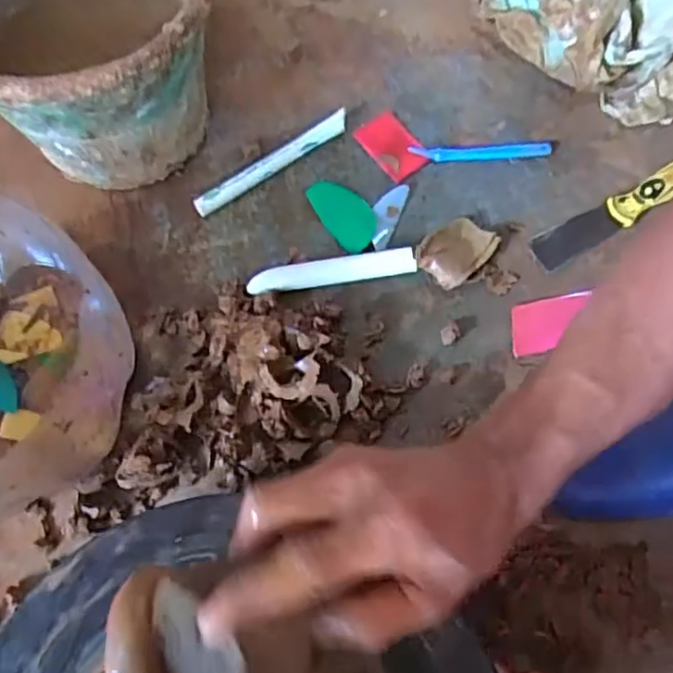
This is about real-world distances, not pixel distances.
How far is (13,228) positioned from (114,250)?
92mm

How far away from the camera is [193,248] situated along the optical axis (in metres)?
0.625

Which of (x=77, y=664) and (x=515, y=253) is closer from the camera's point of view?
(x=77, y=664)

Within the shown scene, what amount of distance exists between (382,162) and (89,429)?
37.8 cm

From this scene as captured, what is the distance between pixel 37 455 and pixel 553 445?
336 mm

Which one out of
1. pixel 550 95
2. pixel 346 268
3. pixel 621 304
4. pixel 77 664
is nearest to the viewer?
pixel 621 304

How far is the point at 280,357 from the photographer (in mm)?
535

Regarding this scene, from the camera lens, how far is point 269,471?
52.2cm

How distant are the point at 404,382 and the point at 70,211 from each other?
0.381m

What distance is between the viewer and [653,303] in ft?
1.091

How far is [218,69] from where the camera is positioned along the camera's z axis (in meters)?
0.700

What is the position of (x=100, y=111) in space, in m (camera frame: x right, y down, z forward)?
(-0.185, -0.172, 0.545)

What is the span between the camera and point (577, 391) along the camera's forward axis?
1.063 ft

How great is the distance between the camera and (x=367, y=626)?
27.5 cm

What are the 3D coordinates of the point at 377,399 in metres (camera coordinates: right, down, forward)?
(0.036, 0.056, 0.543)

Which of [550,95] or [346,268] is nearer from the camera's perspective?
[346,268]

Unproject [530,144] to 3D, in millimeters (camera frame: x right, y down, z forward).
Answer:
(188, -179, 643)

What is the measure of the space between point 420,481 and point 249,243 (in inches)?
15.36

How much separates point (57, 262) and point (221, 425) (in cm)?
20.6

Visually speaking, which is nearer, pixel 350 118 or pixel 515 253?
pixel 515 253

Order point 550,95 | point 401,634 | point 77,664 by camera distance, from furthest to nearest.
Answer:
point 550,95, point 77,664, point 401,634

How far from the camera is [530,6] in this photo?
0.676 meters

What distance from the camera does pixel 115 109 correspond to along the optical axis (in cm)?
54.9
